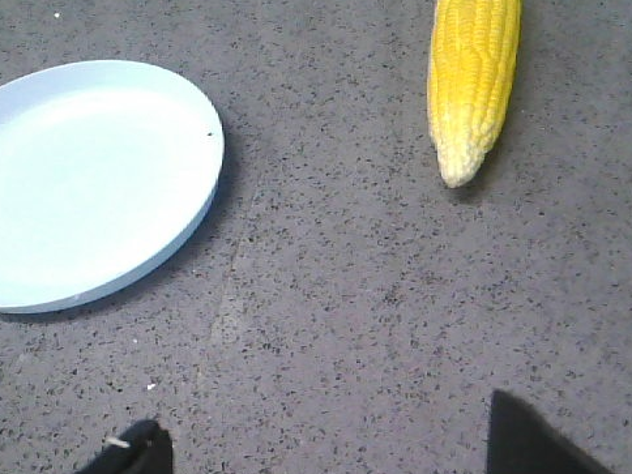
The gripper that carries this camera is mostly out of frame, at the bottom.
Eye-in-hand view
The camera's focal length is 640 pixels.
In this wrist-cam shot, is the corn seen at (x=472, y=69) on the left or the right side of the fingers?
Right.
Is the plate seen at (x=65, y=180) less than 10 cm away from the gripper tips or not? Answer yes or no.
No.
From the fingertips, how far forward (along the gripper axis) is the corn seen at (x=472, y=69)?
26.4 cm.
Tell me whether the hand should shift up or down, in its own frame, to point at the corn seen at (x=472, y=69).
Up.
